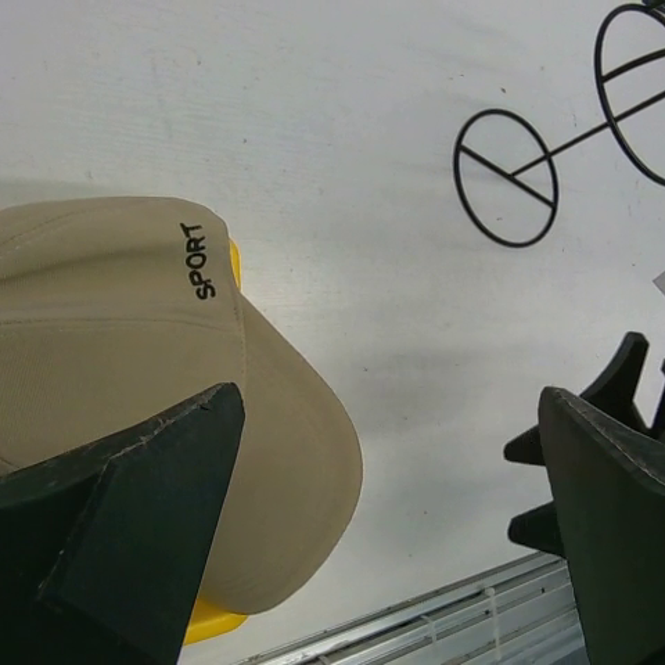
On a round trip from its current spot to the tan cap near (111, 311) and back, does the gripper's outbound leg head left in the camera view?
Yes

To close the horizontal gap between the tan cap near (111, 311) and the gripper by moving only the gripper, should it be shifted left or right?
Left

